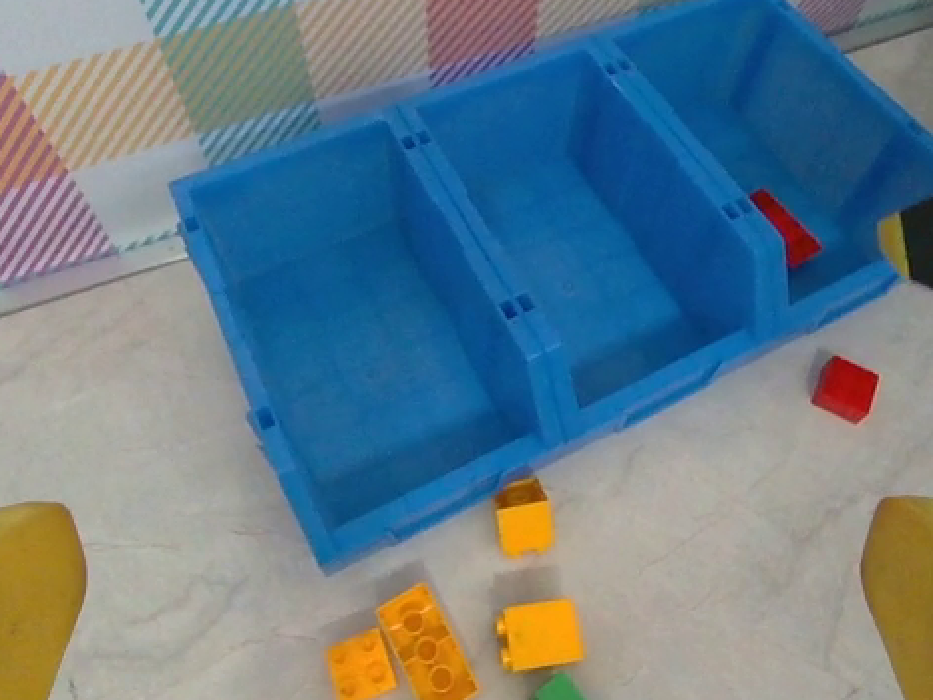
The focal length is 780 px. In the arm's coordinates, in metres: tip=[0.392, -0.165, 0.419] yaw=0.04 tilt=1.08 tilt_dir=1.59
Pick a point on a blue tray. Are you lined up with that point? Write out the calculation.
Blue tray: pixel (464, 283)
Going straight down, the gripper lands: below the image
Offset right in the image: about 0.007 m
Offset up in the image: about 0.236 m
Image right, in the arm's axes = (cos(yaw), sin(yaw)) = (cos(0.04), sin(0.04)) = (0.999, 0.040)
Image up, in the arm's axes = (-sin(yaw), cos(yaw)) = (-0.040, 0.999)
Move = offset right * image right + offset up * image up = 0.007 * (0.999, 0.040) + 0.236 * (-0.040, 0.999) = (-0.002, 0.236) m
Target = tip + move = (0.392, -0.165) + (-0.002, 0.236) = (0.390, 0.071) m
Length of the move = sqrt((-0.002)^2 + 0.236^2) = 0.236 m
Lined up (within 0.02 m)? 0.236 >= 0.02, so no
